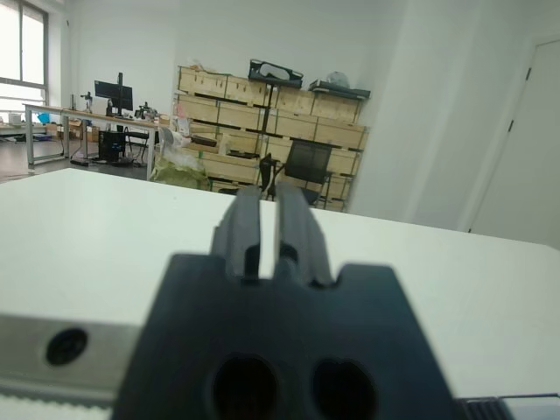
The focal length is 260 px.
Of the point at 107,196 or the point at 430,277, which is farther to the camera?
the point at 107,196

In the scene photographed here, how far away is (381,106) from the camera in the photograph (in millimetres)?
2389

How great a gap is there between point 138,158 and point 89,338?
182.94 inches

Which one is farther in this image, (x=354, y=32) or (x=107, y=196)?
(x=354, y=32)

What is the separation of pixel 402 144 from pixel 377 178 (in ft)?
1.231

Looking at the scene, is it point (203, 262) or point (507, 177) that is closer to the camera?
point (203, 262)

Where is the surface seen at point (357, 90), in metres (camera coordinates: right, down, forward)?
(0.917, -1.232, 2.620)

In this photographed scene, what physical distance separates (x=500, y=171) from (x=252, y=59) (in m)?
2.521

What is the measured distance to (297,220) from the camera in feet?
0.284

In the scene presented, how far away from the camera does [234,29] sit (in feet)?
8.947

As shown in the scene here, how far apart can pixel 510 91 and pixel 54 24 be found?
6.017 m

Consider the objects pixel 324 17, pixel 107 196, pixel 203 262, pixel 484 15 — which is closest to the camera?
pixel 203 262

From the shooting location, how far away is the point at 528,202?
1.832 metres

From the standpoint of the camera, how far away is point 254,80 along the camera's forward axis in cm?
270.9

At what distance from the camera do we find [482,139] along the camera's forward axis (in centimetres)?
221.0

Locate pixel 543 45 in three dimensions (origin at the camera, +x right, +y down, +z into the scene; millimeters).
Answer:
(2112, -1267, 1825)

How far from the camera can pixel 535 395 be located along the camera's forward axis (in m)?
0.204

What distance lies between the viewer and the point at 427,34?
2149 millimetres

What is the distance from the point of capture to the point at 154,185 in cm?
64.4

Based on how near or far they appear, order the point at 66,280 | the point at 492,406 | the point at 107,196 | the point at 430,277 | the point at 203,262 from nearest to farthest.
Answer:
the point at 203,262, the point at 492,406, the point at 66,280, the point at 430,277, the point at 107,196

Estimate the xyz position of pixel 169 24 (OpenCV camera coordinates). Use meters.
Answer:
(-1.463, -2.795, 3.827)

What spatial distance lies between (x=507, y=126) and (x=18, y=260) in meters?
3.001

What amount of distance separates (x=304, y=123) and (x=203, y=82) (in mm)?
1185
